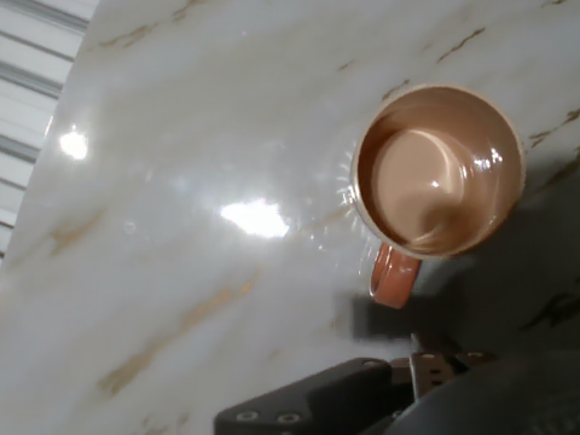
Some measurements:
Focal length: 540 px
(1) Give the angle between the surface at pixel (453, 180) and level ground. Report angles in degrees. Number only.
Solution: 3
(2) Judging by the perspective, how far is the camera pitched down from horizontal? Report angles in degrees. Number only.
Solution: 86
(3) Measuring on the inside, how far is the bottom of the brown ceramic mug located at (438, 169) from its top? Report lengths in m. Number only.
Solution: 0.10
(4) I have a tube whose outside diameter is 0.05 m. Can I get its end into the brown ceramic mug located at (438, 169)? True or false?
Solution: true
